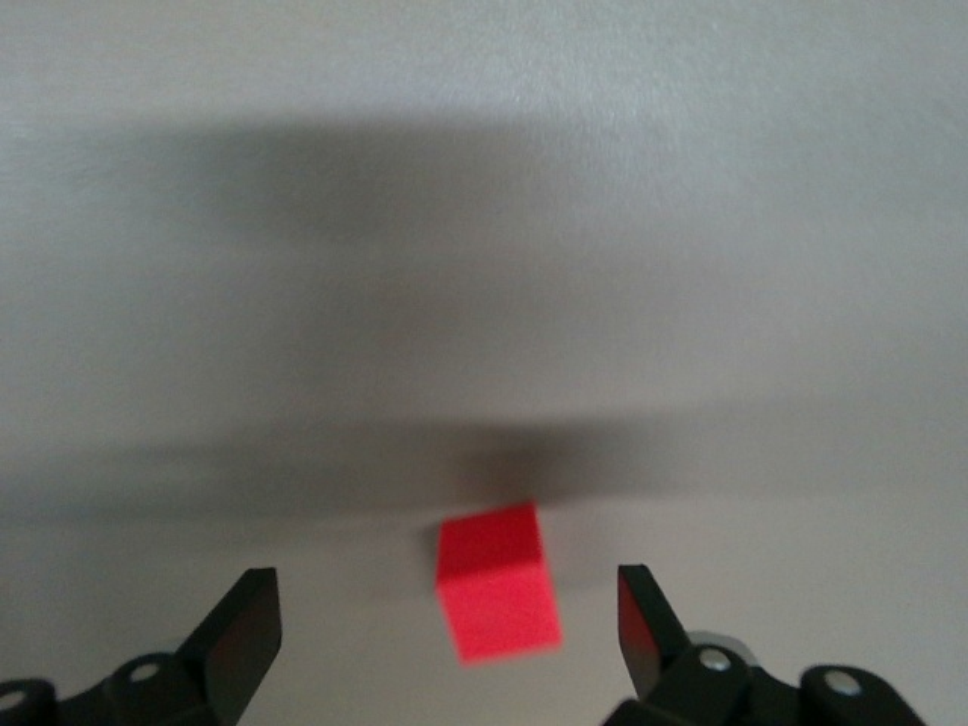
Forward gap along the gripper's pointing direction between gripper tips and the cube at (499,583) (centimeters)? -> ~1.9 centimeters
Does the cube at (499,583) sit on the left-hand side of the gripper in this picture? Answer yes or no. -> no
